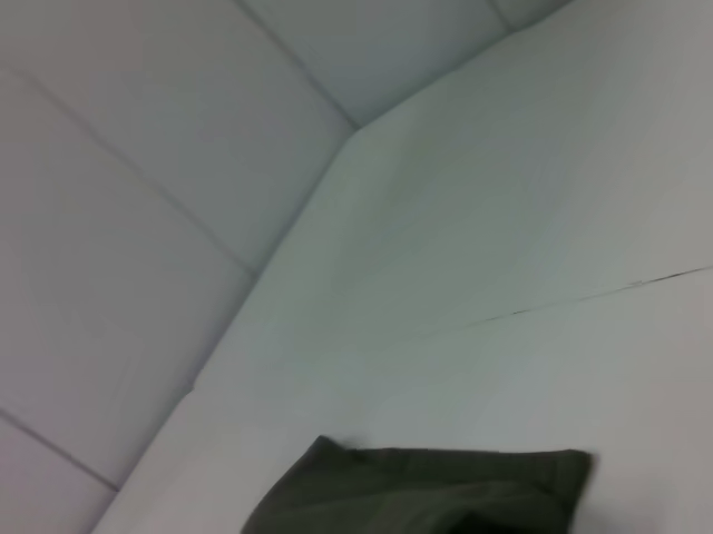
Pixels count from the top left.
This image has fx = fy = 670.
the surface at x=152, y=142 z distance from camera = 40.1 inches
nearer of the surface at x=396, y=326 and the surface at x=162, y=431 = the surface at x=396, y=326
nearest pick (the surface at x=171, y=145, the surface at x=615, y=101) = the surface at x=615, y=101
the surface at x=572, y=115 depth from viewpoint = 26.8 inches
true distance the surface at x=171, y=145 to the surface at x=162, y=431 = 16.8 inches
